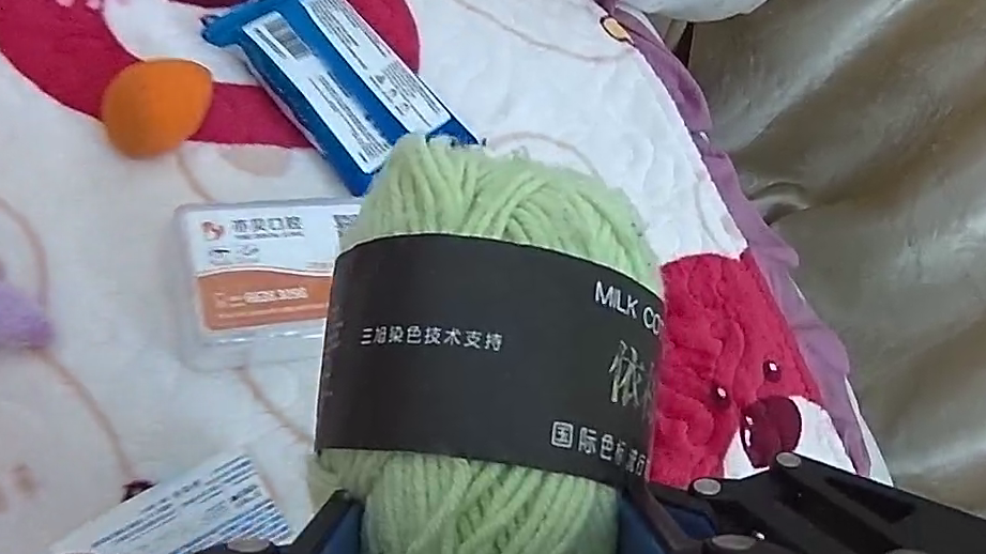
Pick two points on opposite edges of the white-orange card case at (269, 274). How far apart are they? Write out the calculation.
Physical size ~ 6.0 cm
Edge pixels: (265, 203), (274, 360)
Size in the image = sqrt((274 - 265)**2 + (360 - 203)**2) = 157 px
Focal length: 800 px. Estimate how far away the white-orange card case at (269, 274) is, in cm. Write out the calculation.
Depth = focal length * physical size / size in the image = 800 * 6.0 / 157 = 30.6 cm
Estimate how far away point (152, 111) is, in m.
0.290
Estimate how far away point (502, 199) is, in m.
0.149
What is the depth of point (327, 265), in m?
0.303
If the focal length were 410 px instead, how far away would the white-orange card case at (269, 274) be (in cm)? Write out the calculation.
Depth = focal length * physical size / size in the image = 410 * 6.0 / 157 = 15.7 cm
